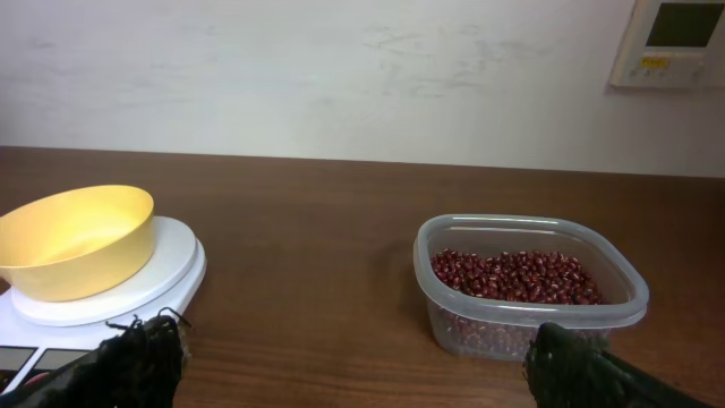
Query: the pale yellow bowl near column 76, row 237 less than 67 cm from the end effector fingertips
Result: yes
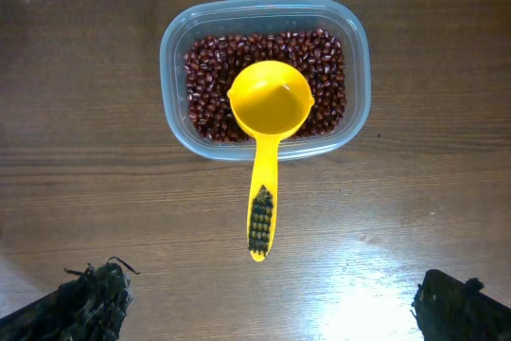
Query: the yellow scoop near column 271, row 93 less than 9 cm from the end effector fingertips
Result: no
